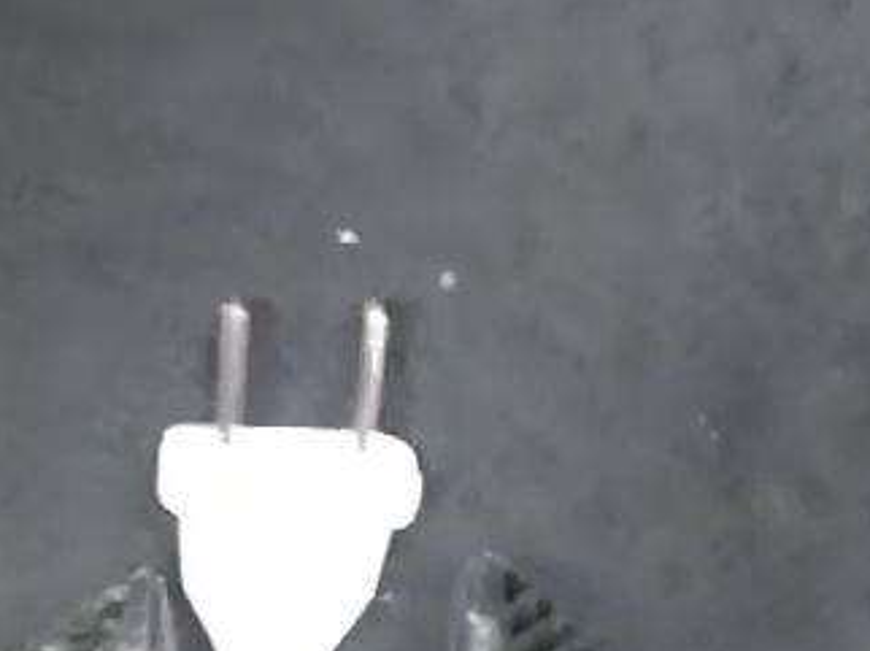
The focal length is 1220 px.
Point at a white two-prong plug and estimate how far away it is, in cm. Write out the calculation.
Location: (287, 511)
Endpoints: (181, 565), (411, 517)
Size in the image = √((411 - 181)² + (565 - 517)²) = 235 px
Actual size ≈ 2.3 cm
Depth = focal length × actual size / size in the image = 1220 × 2.3 / 235 = 11.9 cm
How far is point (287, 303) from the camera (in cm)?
11.2
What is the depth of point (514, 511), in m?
0.122
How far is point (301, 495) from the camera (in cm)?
11.3
